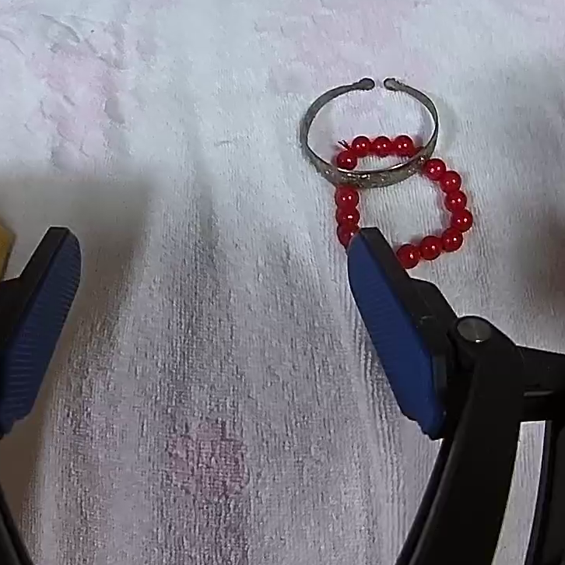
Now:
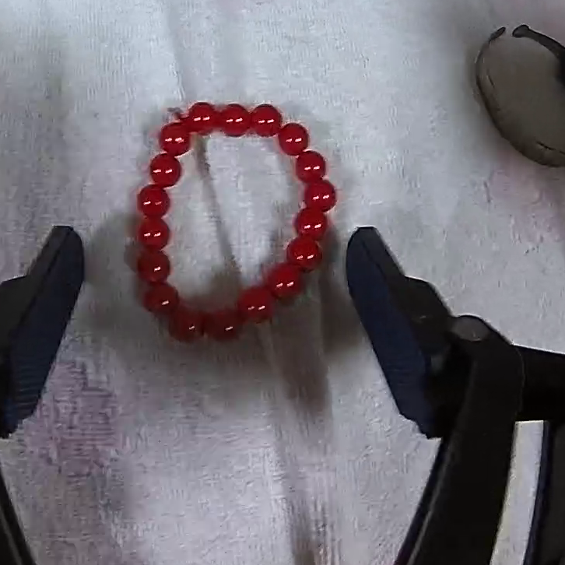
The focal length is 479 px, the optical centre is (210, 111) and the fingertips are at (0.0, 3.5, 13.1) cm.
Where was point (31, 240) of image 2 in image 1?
[189, 336]
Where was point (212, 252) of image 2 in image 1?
[326, 340]
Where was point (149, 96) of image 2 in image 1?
[277, 229]
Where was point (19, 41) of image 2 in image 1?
[176, 189]
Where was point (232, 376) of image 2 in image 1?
[334, 431]
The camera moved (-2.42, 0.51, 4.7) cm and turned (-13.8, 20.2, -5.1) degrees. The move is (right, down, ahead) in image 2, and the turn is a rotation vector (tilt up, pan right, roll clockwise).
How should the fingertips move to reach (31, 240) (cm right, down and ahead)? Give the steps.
Match in image 1: (189, 336)
Lens distortion: too large to triangulate
Depth by eye ≈ 12.5 cm
Right of the camera ≈ -5.0 cm
Down from the camera ≈ 3.6 cm
From the fingertips = (right, down, depth) - fingertips = (-5.0, 3.6, 12.5) - (0.0, 3.5, 13.1) = (-5.0, 0.1, -0.6) cm
Between the fingers? no
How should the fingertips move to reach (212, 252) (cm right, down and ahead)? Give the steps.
Match in image 1: (326, 340)
Lens distortion: too large to triangulate
Depth by eye ≈ 12.7 cm
Right of the camera = (x - centre x) · depth / focal length = (212 - 210) · 12.7 / 479 = 0.1 cm
Down from the camera = (y - centre y) · depth / focal length = (252 - 111) · 12.7 / 479 = 3.7 cm
From the fingertips = (right, down, depth) - fingertips = (0.1, 3.7, 12.7) - (0.0, 3.5, 13.1) = (0.1, 0.2, -0.4) cm
Between the fingers? yes
